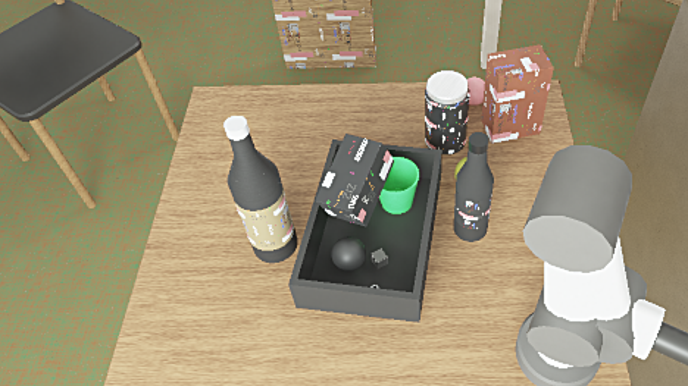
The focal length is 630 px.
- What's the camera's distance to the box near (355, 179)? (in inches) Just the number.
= 39.7
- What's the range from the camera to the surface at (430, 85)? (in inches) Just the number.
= 43.6
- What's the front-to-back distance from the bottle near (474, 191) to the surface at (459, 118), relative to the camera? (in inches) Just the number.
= 6.1
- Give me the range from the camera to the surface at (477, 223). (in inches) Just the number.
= 40.8
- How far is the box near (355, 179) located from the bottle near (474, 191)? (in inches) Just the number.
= 7.4
